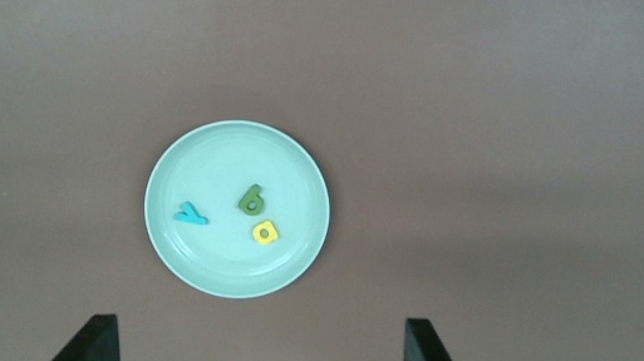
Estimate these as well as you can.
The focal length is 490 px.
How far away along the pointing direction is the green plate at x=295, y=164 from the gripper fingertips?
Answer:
14.5 in
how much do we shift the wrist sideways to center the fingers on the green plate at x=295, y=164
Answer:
0.5 in right
